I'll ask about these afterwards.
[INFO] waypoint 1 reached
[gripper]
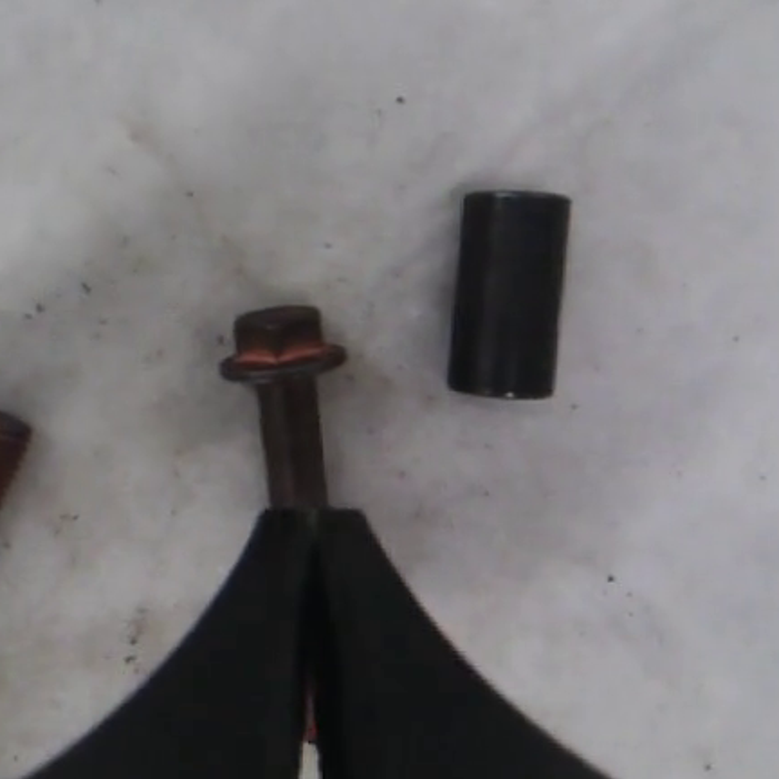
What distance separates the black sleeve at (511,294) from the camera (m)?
about 0.145 m
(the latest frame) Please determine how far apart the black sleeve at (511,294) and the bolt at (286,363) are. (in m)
about 0.039 m
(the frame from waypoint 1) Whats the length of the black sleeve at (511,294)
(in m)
about 0.034 m
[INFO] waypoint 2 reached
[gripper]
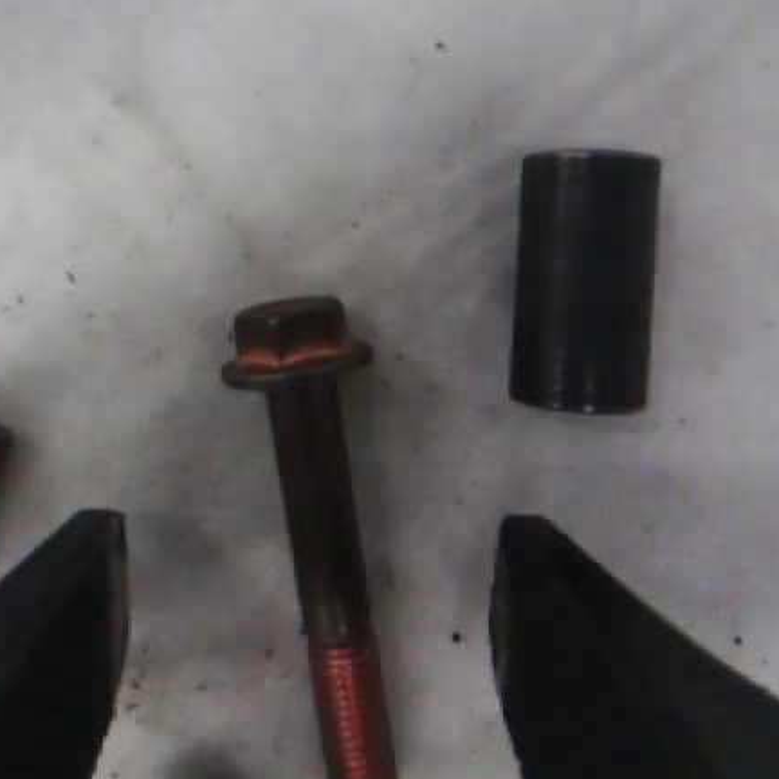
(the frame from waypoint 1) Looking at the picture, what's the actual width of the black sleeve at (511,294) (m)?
about 0.017 m
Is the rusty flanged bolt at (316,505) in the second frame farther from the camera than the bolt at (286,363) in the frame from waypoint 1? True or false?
false
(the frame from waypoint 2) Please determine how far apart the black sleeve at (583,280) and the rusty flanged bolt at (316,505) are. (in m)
about 0.046 m
